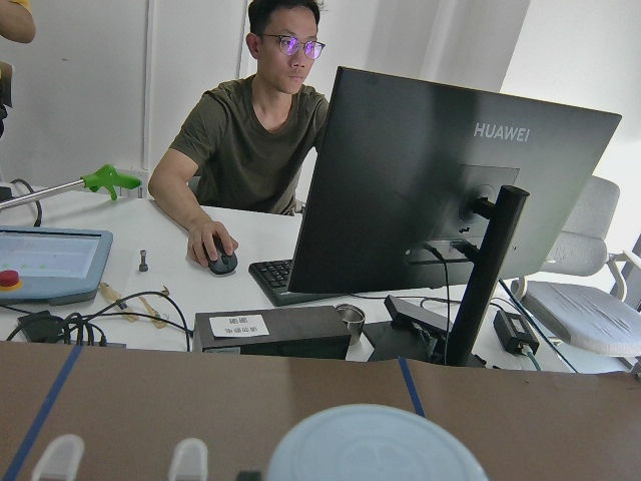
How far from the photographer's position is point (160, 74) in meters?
2.16

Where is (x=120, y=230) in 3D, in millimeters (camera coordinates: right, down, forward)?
(-436, -17, 1004)

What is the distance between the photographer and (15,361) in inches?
19.63

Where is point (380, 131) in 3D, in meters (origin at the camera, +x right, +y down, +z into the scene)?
(0.072, -0.133, 0.573)

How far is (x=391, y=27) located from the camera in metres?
2.23

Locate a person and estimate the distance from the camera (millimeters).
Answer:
(251, 140), 1346 millimeters

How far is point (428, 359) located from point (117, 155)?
6.754 feet

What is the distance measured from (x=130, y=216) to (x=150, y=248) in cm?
15.5

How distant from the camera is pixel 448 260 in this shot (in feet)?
2.44

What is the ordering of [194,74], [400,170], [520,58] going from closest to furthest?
[400,170]
[520,58]
[194,74]

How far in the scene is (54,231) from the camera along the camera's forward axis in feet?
2.91

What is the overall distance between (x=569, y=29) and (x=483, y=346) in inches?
54.64

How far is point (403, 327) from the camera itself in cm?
80.1

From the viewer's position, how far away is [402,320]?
803 mm

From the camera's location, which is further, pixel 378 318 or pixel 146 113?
pixel 146 113

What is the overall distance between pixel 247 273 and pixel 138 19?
164.9 cm

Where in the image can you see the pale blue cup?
[376,452]

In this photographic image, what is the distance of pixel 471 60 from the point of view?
190.4cm
